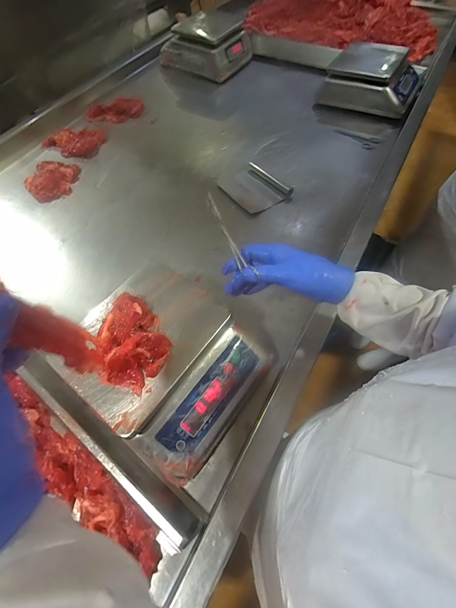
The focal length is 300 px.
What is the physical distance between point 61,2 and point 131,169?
113.8 centimetres

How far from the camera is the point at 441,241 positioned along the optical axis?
76.2 cm

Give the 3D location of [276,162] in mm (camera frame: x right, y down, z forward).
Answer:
(135, -394, 814)

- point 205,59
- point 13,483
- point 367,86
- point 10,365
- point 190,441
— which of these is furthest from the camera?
point 205,59

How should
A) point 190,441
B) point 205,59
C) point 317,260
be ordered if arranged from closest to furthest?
point 317,260
point 190,441
point 205,59

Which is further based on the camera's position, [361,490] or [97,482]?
[97,482]

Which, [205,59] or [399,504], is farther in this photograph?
[205,59]

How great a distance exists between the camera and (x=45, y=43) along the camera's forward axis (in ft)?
4.280

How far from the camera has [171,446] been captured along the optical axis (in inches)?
16.83

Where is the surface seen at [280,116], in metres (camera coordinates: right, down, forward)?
(0.210, -0.753, 1.166)

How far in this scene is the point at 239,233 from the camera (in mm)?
698

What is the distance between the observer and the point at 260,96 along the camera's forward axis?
1157mm

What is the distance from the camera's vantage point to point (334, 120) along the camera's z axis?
89.4 centimetres

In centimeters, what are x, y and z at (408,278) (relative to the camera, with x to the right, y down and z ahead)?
(56.9, -8.2, 94.2)

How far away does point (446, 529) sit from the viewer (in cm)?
15.5

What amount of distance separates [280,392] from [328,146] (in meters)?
0.698

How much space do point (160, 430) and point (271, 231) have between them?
46.7cm

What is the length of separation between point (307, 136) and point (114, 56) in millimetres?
1291

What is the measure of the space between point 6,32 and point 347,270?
1.720 metres

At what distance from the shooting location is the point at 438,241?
0.773 metres

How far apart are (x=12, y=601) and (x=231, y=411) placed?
13.38 inches

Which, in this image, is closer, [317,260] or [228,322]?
[317,260]

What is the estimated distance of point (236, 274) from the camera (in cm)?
43.4
